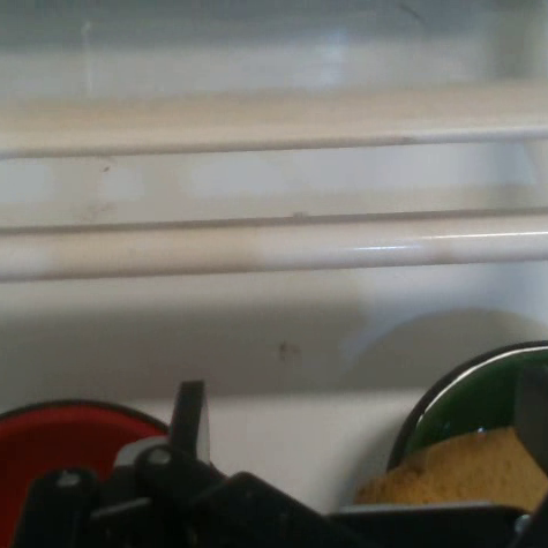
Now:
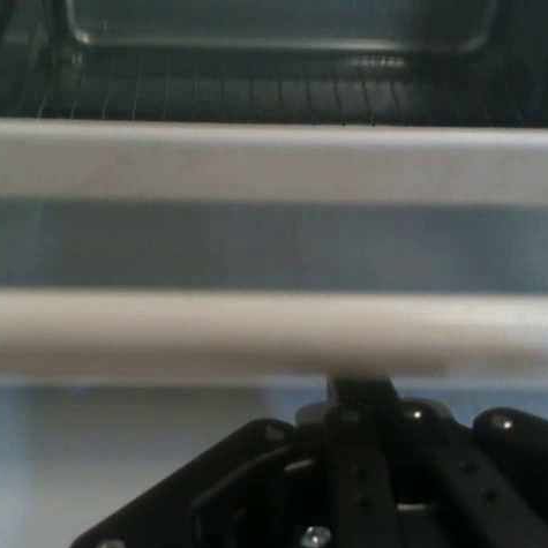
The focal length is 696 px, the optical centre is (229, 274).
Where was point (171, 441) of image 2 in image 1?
[133, 15]
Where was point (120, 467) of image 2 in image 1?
[87, 37]
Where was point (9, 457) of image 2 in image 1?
out of view
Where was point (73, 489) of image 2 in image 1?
[45, 55]
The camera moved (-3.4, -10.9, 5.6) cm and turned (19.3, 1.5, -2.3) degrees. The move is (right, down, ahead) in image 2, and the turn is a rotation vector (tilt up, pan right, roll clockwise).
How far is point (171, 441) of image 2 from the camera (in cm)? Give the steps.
Same point in image 1: (133, 15)
Lens distortion: small
Corrected for the turn = (133, 15) rotated by (-19.3, -1.5, 2.3) degrees = (126, 256)
Shift in y = 256 - 441 = -185 px
Pixels from centre = 256 - 274 = -18 px
Depth = (focal length · move down - pixels from centre · move ahead) / shift = (696 · (-10.9) - (-18) · 5.6) / (-185) = (-7586.4 - (-100.8)) / (-185) = -7485.6 / (-185) = 40.5 cm
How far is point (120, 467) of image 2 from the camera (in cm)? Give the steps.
Same point in image 1: (87, 37)
Lens distortion: small
Corrected for the turn = (87, 37) rotated by (-19.3, -1.5, 2.3) degrees = (81, 274)
Shift in y = 274 - 467 = -193 px
Pixels from centre = 274 - 274 = 0 px
Depth = (focal length · move down - pixels from centre · move ahead) / shift = (696 · (-10.9) - 0 · 5.6) / (-193) = (-7586.4 - 0) / (-193) = -7586.4 / (-193) = 39.3 cm
